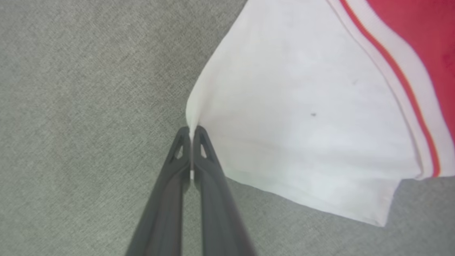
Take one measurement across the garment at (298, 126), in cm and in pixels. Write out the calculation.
Actual size ≈ 11.2 cm
Opposite edges: (235, 180), (382, 56)
Size in pixels = √((382 − 235)² + (180 − 56)²) = 192 px
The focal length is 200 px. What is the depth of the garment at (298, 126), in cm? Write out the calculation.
Depth = focal length × actual size / size in pixels = 200 × 11.2 / 192 = 11.7 cm
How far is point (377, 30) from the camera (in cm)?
10.6
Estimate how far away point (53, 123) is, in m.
0.132
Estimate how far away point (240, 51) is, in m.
0.115
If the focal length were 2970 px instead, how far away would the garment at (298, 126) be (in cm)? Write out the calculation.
Depth = focal length × actual size / size in pixels = 2970 × 11.2 / 192 = 173.2 cm
